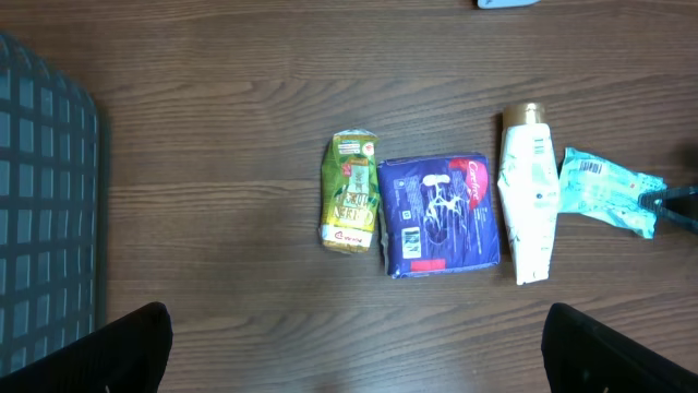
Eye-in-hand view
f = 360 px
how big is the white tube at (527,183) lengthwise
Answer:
20.6 cm
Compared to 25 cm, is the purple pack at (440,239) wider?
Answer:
No
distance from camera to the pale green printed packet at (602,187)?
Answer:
42.3 cm
